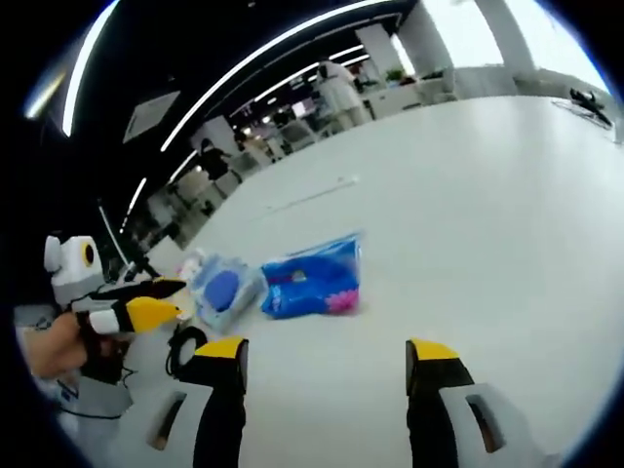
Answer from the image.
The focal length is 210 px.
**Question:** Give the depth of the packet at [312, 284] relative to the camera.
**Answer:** Close to 0.233 meters.

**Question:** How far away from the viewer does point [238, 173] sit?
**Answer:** Its depth is about 2.803 meters.

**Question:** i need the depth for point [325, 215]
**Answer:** I'd estimate 0.357 meters.

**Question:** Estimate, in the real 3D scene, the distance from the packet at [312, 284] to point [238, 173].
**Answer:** roughly 3.072 meters

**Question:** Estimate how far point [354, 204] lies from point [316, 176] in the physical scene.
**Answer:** Around 0.234 meters.

